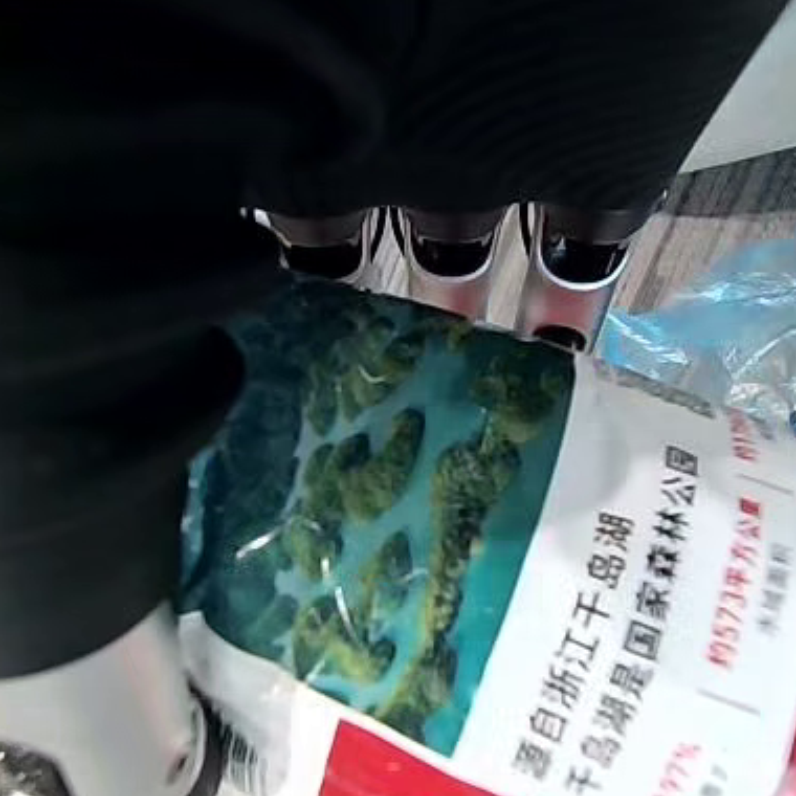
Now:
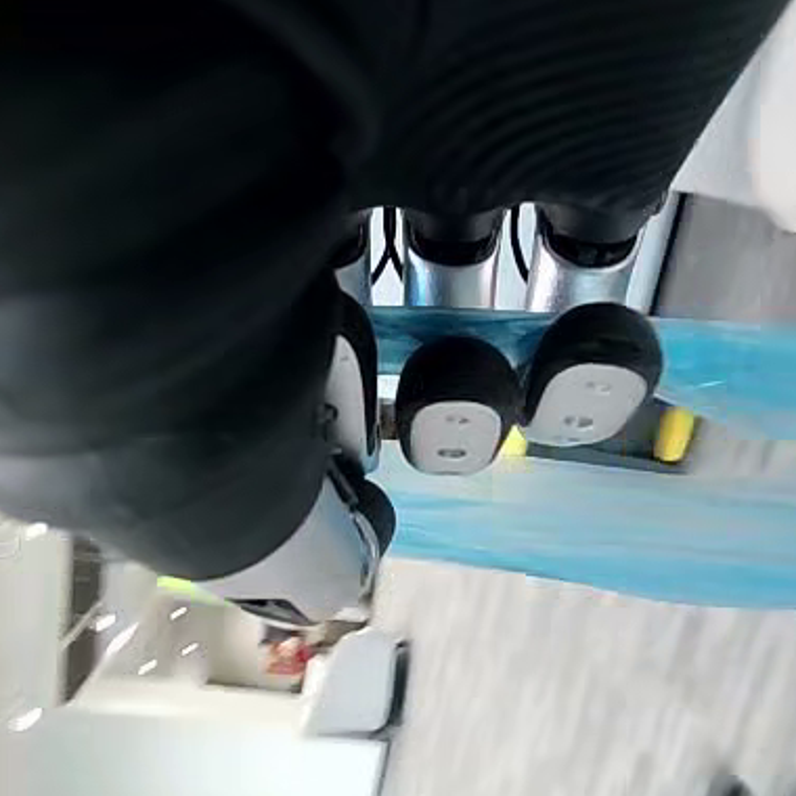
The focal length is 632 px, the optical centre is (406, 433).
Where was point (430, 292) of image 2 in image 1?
moved
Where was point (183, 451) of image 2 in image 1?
on the gripper
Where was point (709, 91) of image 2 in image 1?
on the gripper
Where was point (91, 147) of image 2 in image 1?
on the gripper
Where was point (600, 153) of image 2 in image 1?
on the gripper
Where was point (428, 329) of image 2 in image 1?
moved
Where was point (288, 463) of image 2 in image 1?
on the gripper
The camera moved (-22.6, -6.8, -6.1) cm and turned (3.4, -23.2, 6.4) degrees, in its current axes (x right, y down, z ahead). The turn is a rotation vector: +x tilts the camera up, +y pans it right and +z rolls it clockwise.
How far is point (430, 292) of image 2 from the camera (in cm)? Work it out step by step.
Match in image 1: it moved, so can't triangulate
Depth by eye: about 12.8 cm
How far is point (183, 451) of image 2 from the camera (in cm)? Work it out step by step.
Match in image 1: it moves with the camera, so can't triangulate
Depth by eye: about 6.5 cm
